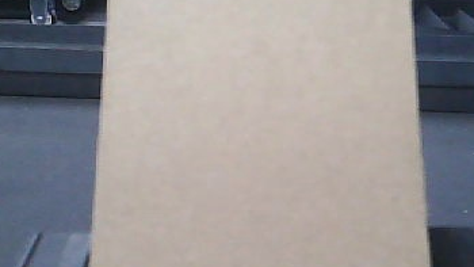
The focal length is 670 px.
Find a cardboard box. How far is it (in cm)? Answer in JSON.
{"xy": [259, 128], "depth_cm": 9.4}
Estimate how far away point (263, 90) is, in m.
0.10
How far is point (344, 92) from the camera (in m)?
0.09
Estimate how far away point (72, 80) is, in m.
1.01
